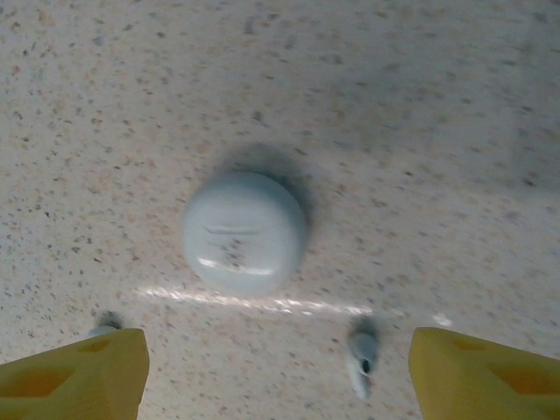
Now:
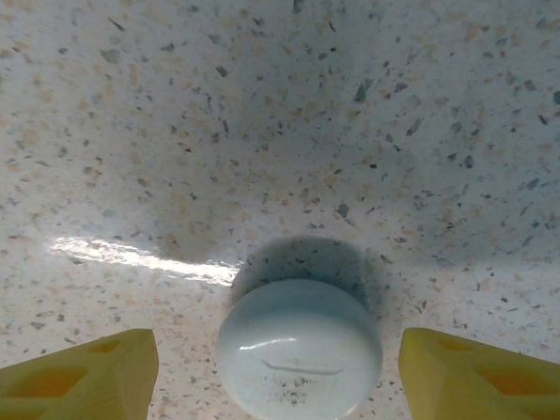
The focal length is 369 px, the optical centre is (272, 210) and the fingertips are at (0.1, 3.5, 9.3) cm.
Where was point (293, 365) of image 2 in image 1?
[226, 228]
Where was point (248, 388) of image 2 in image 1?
[199, 256]
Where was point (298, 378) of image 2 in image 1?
[232, 240]
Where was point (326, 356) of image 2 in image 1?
[251, 217]
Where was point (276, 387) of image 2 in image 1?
[219, 251]
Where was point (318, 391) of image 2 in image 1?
[250, 251]
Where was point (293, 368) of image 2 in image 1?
[227, 231]
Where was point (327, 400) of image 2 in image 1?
[259, 259]
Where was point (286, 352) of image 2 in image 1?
[219, 217]
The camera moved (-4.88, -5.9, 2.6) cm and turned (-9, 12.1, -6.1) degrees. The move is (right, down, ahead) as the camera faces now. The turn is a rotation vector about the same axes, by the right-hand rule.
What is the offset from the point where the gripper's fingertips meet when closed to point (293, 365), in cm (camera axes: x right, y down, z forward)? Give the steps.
Match in image 1: (226, 228)
Lens distortion: small
With the camera's turn undone = (226, 228) rotated by (9, -12.1, 6.1) degrees = (144, 160)
Shift in y = 160 - 365 = -205 px
Pixels from centre = 160 - 210 = -50 px
Depth = (focal length · move down - pixels from centre · move ahead) / shift = (369 · (-5.9) - (-50) · 2.6) / (-205) = (-2177.1 - (-130)) / (-205) = -2047.1 / (-205) = 10.0 cm
Right of the camera = (x - centre x) · depth / focal length = (293 - 272) · 10.0 / 369 = 0.6 cm
Down from the camera = (y - centre y) · depth / focal length = (365 - 210) · 10.0 / 369 = 4.2 cm
From the fingertips = (right, down, depth) - fingertips = (0.6, 4.2, 10.0) - (0.1, 3.5, 9.3) = (0.5, 0.7, 0.7) cm
Between the fingers? maybe
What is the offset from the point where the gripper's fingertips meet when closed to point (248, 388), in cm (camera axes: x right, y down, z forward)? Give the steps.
Match in image 1: (199, 256)
Lens distortion: small
With the camera's turn undone = (199, 256) rotated by (9, -12.1, 6.1) degrees = (112, 186)
Shift in y = 186 - 388 = -202 px
Pixels from centre = 186 - 210 = -24 px
Depth = (focal length · move down - pixels from centre · move ahead) / shift = (369 · (-5.9) - (-24) · 2.6) / (-202) = (-2177.1 - (-62.4)) / (-202) = -2114.7 / (-202) = 10.5 cm
Right of the camera = (x - centre x) · depth / focal length = (248 - 272) · 10.5 / 369 = -0.7 cm
Down from the camera = (y - centre y) · depth / focal length = (388 - 210) · 10.5 / 369 = 5.1 cm
From the fingertips = (right, down, depth) - fingertips = (-0.7, 5.1, 10.5) - (0.1, 3.5, 9.3) = (-0.8, 1.6, 1.2) cm
Between the fingers? no
